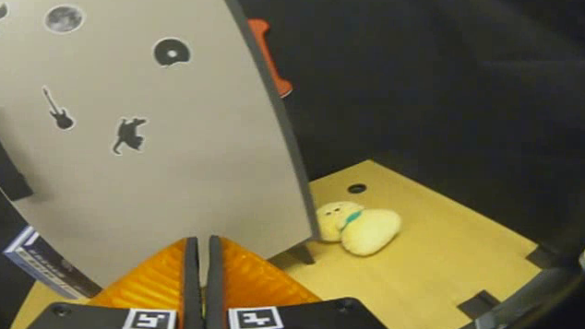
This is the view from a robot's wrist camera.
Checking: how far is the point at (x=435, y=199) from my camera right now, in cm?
70.9cm
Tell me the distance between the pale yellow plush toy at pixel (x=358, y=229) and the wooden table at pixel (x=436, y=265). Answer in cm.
19.0cm
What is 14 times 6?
14 times 6 is 84.
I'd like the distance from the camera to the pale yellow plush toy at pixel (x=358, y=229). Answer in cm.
56.6cm
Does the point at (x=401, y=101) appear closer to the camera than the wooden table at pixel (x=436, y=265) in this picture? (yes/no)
No
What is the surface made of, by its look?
Wood
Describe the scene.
A large light grey panel with dark stickers, including a guitar and a record, stands over a light wood-coloured surface. A pale yellow plush toy lies to the right of the panel, against a dark backdrop. The gripper's orange fingers with black and white markers are visible at the bottom.
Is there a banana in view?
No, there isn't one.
